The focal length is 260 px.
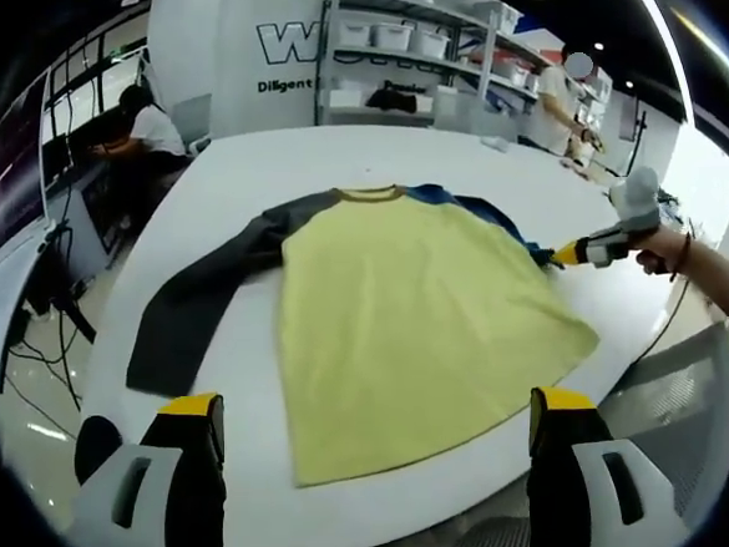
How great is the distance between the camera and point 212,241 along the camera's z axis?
0.357 meters

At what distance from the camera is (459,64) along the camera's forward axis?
1.738 m

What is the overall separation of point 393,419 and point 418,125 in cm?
256.6

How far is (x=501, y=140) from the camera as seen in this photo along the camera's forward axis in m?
0.976

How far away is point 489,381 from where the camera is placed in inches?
8.47

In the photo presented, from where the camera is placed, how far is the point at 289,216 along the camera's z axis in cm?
38.6

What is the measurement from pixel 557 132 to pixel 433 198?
1590 mm

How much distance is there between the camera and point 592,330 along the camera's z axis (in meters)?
0.257

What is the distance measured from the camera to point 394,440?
176 mm

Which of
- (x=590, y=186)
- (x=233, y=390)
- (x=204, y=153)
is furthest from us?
(x=590, y=186)

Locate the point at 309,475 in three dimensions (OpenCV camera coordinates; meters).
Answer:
(-0.043, 0.149, 0.151)

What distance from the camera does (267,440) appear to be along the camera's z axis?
170mm

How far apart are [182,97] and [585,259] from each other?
2.735 metres

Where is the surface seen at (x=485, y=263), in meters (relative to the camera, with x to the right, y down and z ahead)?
(0.169, -0.014, 0.345)

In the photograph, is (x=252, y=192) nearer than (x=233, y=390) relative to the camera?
No

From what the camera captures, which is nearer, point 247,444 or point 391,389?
point 247,444

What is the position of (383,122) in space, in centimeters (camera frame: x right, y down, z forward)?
(15.5, -135.8, 210.6)

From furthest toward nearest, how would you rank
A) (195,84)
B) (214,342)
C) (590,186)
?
(195,84)
(590,186)
(214,342)

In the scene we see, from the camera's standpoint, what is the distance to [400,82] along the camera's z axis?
7.551 ft

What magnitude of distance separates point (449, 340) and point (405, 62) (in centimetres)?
303.2

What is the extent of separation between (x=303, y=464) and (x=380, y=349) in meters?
0.126

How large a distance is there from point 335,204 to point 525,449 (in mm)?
428

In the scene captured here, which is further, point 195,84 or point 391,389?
point 195,84
